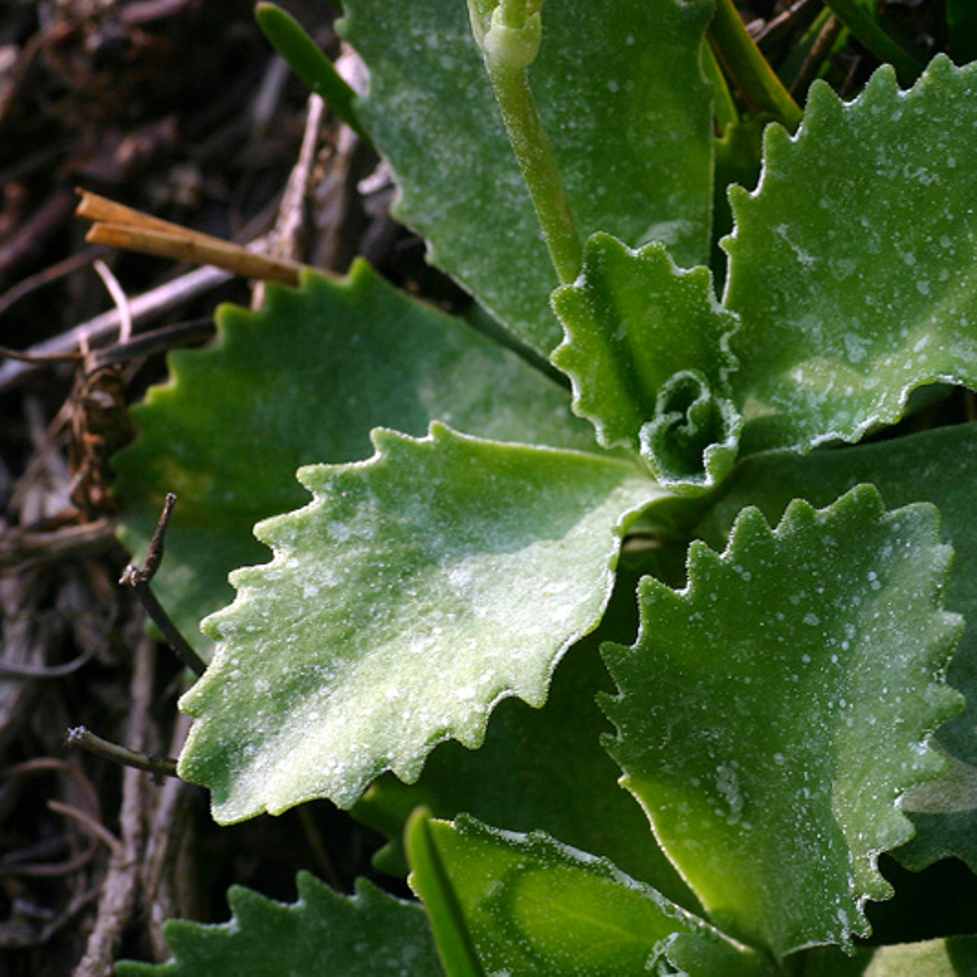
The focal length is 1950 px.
1. How long is it, the young curled leaf at (651,362)?
My estimate is 0.019 m.
2. What width must the gripper clear to close on the young curled leaf at (651,362)?
Close to 0.012 m.
